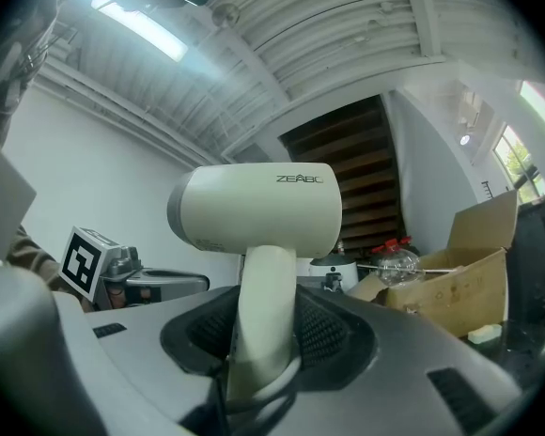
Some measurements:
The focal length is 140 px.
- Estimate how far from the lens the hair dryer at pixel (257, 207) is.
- 9.0 cm
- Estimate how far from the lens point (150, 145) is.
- 142.1 cm
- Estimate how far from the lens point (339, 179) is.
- 187.4 cm
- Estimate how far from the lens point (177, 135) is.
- 145.0 cm
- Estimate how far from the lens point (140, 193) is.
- 132.1 cm
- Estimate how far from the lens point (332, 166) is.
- 177.0 cm
